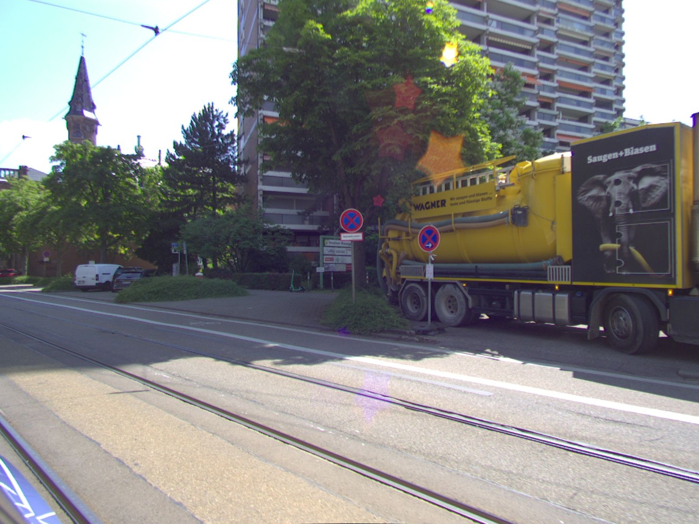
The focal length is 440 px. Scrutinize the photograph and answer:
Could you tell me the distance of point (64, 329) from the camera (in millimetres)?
10832

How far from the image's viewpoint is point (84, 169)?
30.5 metres

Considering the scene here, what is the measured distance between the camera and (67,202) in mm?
32101

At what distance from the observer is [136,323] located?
12.1 metres

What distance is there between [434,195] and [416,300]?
111 inches

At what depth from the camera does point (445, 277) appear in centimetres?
1092

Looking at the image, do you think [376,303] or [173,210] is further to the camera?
[173,210]

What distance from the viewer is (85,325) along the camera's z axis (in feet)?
38.0

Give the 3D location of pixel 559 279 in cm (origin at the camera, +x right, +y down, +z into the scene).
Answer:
(411, 34, 846)

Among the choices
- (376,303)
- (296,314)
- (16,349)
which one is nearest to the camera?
(16,349)

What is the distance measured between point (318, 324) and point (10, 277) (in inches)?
2208

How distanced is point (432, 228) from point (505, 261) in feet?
6.31

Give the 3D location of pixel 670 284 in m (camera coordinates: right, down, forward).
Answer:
(5.17, 0.34, 6.93)

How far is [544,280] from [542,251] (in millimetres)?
736

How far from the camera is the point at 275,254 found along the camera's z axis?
28.1m

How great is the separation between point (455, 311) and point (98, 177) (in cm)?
2822

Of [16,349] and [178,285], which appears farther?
[178,285]

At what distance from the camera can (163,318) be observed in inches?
540

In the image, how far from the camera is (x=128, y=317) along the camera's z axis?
45.3ft

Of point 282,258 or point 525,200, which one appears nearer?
point 525,200

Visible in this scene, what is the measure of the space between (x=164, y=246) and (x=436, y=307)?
1198 inches

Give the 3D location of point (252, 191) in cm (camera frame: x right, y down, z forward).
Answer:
(-766, -538, 3457)

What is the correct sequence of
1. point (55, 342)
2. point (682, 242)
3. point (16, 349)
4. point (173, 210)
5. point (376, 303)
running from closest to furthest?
point (682, 242)
point (16, 349)
point (55, 342)
point (376, 303)
point (173, 210)
